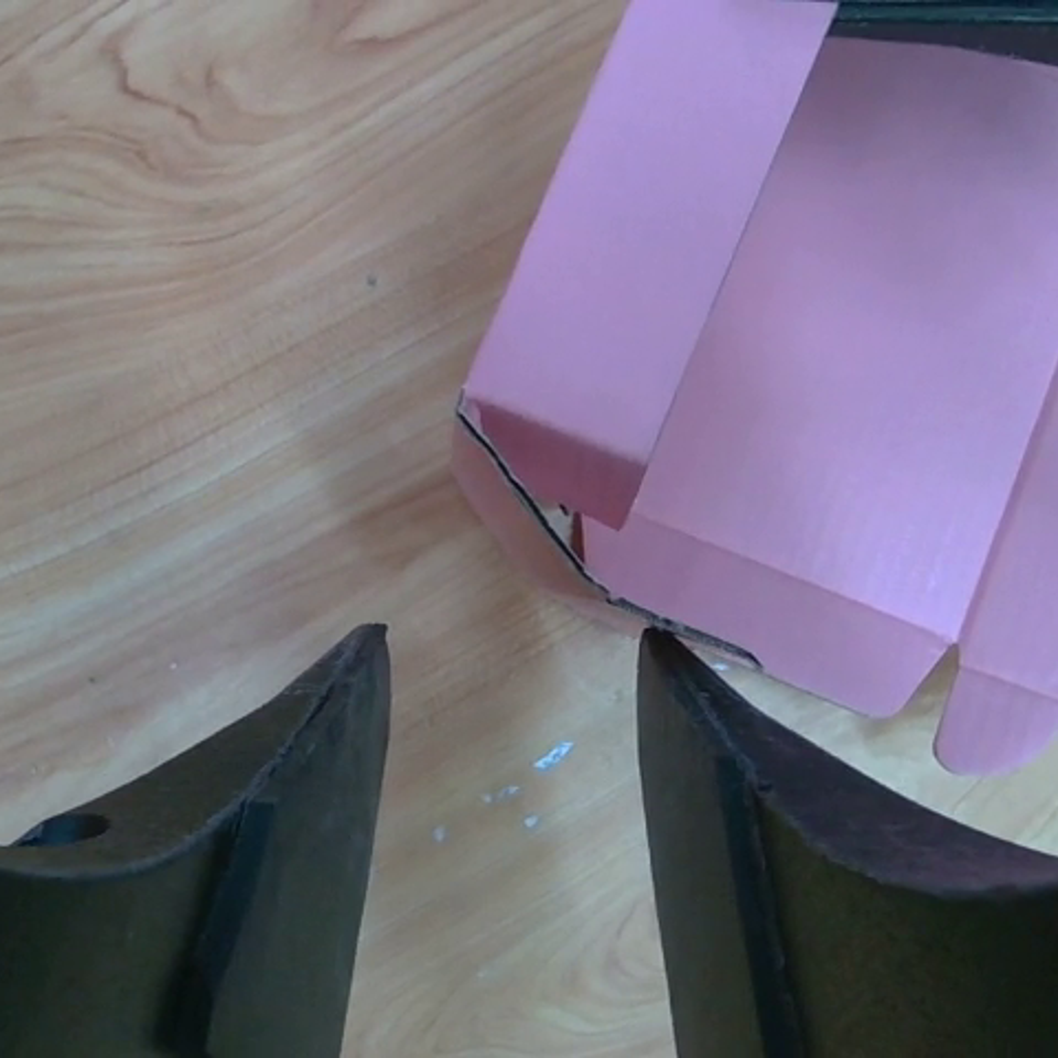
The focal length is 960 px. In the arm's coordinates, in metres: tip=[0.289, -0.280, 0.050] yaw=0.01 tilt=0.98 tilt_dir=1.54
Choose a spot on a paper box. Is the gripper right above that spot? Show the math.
Paper box: at (843, 351)
Spot straight below the gripper: (496, 643)
Gap right in the image ≈ 0.067 m
Gap up in the image ≈ 0.058 m
Image right, in the arm's axes = (cos(yaw), sin(yaw)) = (cos(0.01), sin(0.01)) = (1.000, 0.010)
Image up, in the arm's axes = (-sin(yaw), cos(yaw)) = (-0.010, 1.000)
Move = gap right × image right + gap up × image up = 0.067 × (1.000, 0.010) + 0.058 × (-0.010, 1.000) = (0.066, 0.059) m
Goal = tip + move = (0.289, -0.280) + (0.066, 0.059) = (0.355, -0.221) m
Length of the move = √(0.066² + 0.059²) = 0.089 m
Lined up (within 0.02 m)? 0.089 ≥ 0.02, so no
